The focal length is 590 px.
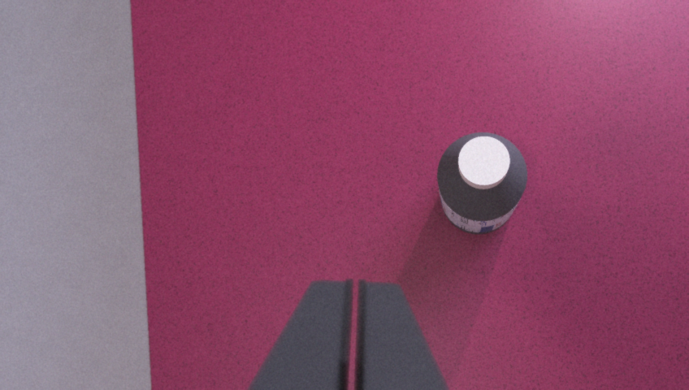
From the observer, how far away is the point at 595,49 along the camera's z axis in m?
0.487

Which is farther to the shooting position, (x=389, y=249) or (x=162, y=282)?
(x=162, y=282)

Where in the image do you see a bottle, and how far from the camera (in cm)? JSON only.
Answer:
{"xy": [481, 182], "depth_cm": 35.3}

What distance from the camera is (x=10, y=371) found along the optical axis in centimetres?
141.2

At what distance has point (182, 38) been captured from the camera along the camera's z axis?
56.3 cm

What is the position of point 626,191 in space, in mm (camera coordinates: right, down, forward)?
(220, -3, 463)

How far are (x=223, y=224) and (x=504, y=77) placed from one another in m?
0.273

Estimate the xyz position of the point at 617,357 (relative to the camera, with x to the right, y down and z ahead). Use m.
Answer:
(0.204, 0.121, 0.443)

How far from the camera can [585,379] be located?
0.444 meters

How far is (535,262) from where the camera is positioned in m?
0.466

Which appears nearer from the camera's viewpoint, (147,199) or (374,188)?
(374,188)

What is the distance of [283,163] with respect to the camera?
0.521m

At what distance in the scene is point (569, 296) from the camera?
457 mm

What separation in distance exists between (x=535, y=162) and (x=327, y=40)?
0.212m

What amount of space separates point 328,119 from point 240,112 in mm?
83

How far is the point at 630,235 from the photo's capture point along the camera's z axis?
0.456 meters

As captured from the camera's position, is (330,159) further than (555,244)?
Yes

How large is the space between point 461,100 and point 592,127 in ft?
0.349
